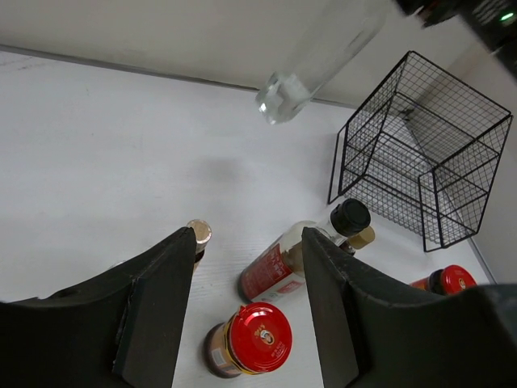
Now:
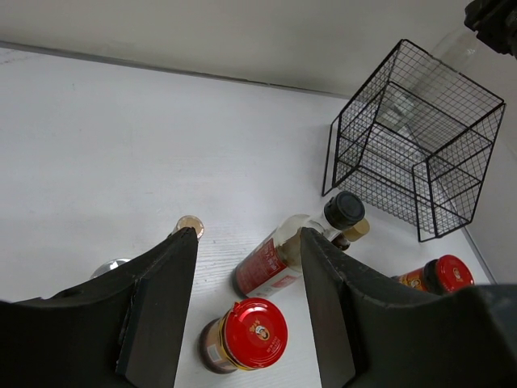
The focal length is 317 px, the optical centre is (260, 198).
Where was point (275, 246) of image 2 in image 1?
[282, 251]
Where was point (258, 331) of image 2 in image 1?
[262, 335]
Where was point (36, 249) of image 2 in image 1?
[47, 249]
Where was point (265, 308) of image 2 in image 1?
[270, 312]
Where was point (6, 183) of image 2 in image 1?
[21, 185]
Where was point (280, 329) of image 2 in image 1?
[285, 334]
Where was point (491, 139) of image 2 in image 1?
[498, 150]
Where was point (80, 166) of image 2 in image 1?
[91, 169]
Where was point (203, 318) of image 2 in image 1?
[208, 322]
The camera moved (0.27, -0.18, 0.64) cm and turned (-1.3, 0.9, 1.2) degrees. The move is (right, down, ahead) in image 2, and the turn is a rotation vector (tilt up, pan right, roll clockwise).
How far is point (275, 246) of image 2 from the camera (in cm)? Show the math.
Match in image 1: (282, 251)
Lens distortion: small
With the camera's turn undone = (282, 251) rotated by (1.3, -0.9, -1.2) degrees = (278, 243)
Shift in x = 278 - 275 = 3 px, too small to triangulate
Depth by eye ≈ 34.6 cm
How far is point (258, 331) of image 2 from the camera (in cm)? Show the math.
Match in image 1: (262, 335)
Lens distortion: small
With the camera's turn undone = (262, 335) rotated by (1.3, -0.9, -1.2) degrees = (260, 327)
Shift in y = 327 - 331 = -4 px, too small to triangulate
Depth by eye ≈ 30.6 cm
